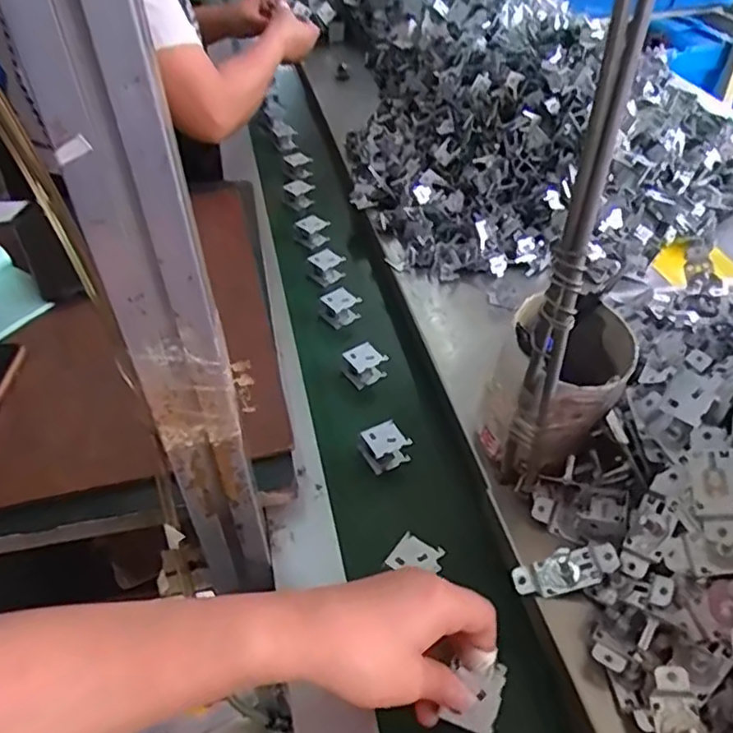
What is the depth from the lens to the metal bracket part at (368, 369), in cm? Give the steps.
Edges: (346, 377), (388, 356)
Actual size across the view: about 4.3 cm
Size in the image = sqrt((388 - 346)^2 + (377 - 356)^2) = 47 px
Focal length: about 650 px
Distance from the camera = focal length * actual size / size in the image = 650 * 4.3 / 47 = 59.5 cm
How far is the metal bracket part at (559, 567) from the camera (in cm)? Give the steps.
Edges: (514, 586), (617, 555)
Actual size across the view: about 6.7 cm
Size in the image = sqrt((617 - 514)^2 + (586 - 555)^2) = 108 px
Distance from the camera = focal length * actual size / size in the image = 650 * 6.7 / 108 = 40.3 cm
